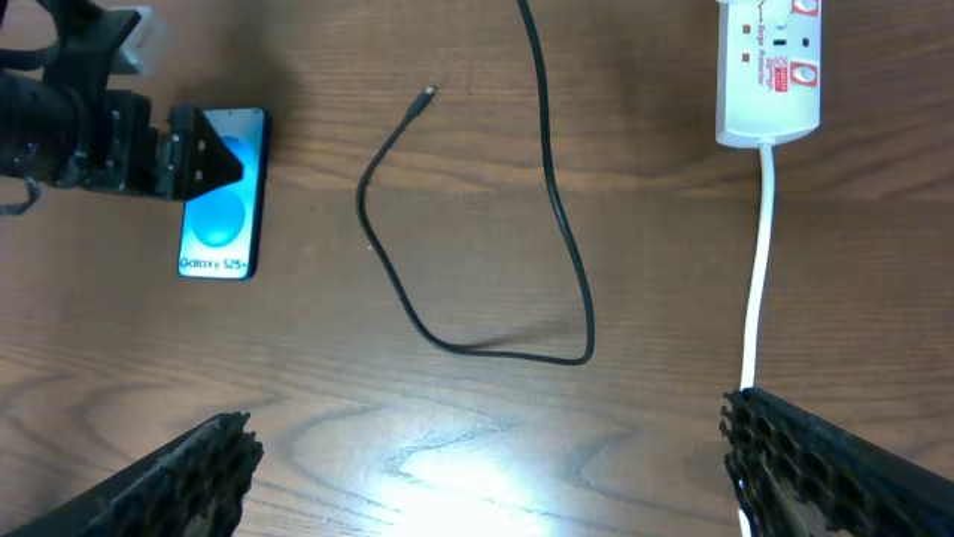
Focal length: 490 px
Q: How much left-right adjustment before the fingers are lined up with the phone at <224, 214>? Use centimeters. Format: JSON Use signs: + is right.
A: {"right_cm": -22}
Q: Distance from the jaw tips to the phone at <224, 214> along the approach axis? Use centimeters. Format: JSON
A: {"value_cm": 33}
